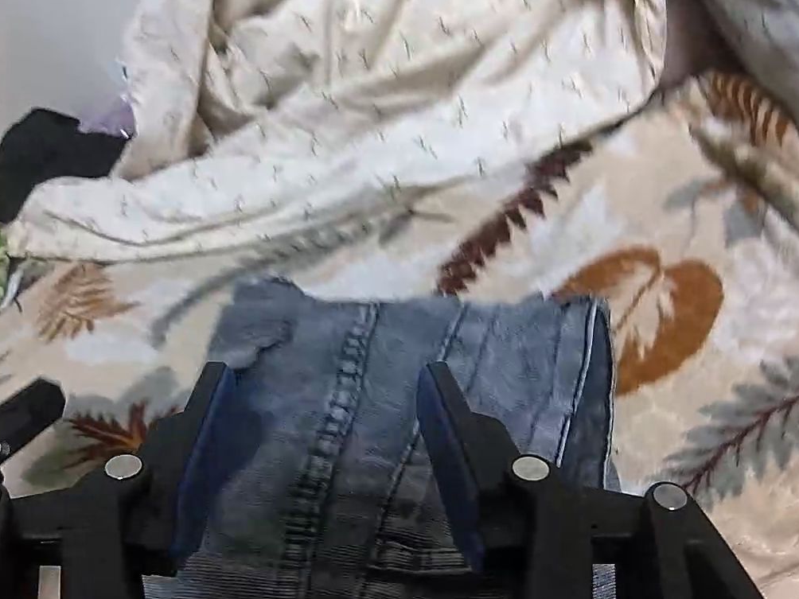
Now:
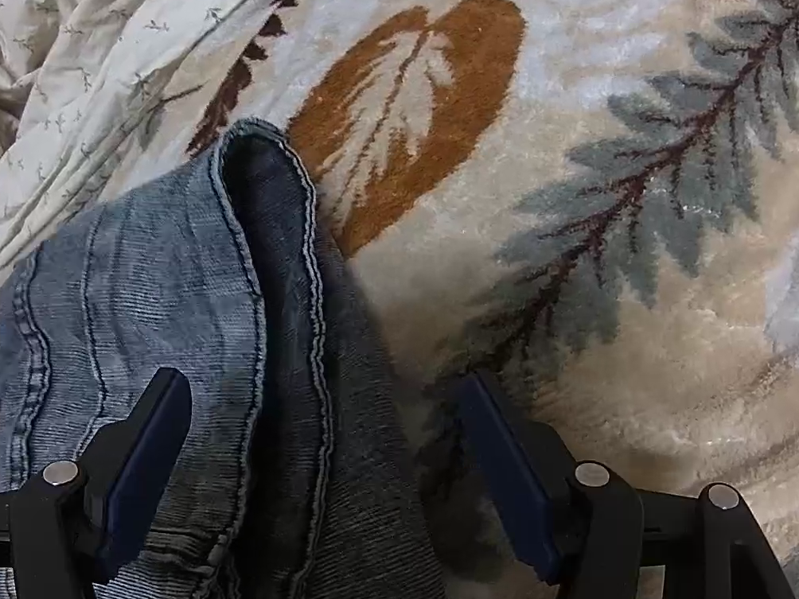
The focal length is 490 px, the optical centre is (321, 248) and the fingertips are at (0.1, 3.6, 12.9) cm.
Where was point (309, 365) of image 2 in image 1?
[599, 470]
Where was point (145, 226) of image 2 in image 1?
[503, 336]
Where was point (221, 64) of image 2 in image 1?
[472, 210]
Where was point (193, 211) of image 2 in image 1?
[563, 346]
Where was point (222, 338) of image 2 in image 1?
[532, 435]
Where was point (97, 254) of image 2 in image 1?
[462, 341]
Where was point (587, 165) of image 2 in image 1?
[742, 397]
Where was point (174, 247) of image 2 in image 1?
[532, 363]
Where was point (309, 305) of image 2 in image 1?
[605, 431]
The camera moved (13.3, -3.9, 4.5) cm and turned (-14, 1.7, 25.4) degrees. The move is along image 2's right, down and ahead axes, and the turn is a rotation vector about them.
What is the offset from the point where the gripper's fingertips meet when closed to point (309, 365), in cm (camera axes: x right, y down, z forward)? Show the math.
In image 1: (599, 470)
Lens distortion: too large to triangulate
Estimated depth ~ 13.2 cm
Right of the camera = (x - centre x) * depth / focal length = (309 - 321) * 13.2 / 490 = -0.3 cm
Down from the camera = (y - centre y) * depth / focal length = (365 - 248) * 13.2 / 490 = 3.2 cm
Offset = (right, down, depth) - fingertips = (-0.3, 3.2, 13.2) - (0.1, 3.6, 12.9) = (-0.4, -0.4, 0.3) cm
Would closing now pinch that exact spot? yes
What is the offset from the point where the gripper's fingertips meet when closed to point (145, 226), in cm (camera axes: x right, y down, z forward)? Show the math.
In image 1: (503, 336)
Lens distortion: too large to triangulate
Estimated depth ~ 15.6 cm
Right of the camera ~ -5.9 cm
Down from the camera ~ -0.8 cm
Offset = (right, down, depth) - fingertips = (-5.9, -0.8, 15.6) - (0.1, 3.6, 12.9) = (-6.0, -4.4, 2.7) cm
Would closing now pinch that exact spot? no
